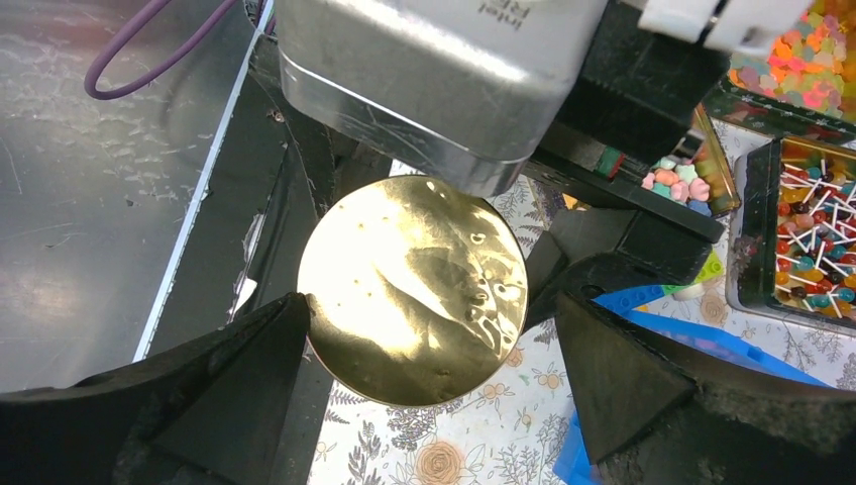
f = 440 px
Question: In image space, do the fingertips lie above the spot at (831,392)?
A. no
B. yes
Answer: B.

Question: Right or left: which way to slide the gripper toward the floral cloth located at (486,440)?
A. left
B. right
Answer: B.

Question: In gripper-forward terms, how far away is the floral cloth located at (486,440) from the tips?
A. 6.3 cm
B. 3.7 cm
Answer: B.

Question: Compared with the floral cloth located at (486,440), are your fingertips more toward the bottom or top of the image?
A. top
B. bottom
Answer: A.

